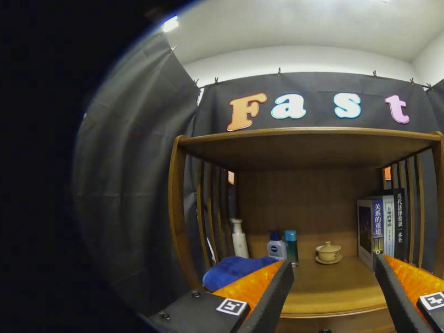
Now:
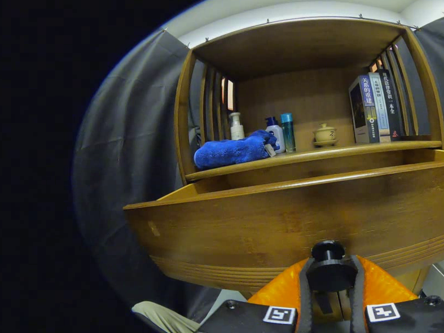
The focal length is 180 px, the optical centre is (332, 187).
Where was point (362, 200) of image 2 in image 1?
out of view
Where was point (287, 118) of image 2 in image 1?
[292, 237]
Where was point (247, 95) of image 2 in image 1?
[248, 190]
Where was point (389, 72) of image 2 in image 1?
[405, 191]
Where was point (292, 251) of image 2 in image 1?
out of view
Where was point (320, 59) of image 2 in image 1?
[331, 163]
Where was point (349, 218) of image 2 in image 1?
out of view
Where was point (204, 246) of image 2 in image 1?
out of view
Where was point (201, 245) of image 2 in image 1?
out of view
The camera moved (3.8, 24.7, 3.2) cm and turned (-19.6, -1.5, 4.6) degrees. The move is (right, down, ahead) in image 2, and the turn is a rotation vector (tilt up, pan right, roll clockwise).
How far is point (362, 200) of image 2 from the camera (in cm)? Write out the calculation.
Match in image 1: out of view, so can't triangulate
Depth by eye ≈ 13.8 cm
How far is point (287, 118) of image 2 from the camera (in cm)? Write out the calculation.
Match in image 1: (292, 237)
Lens distortion: too large to triangulate
Depth by eye ≈ 53.1 cm
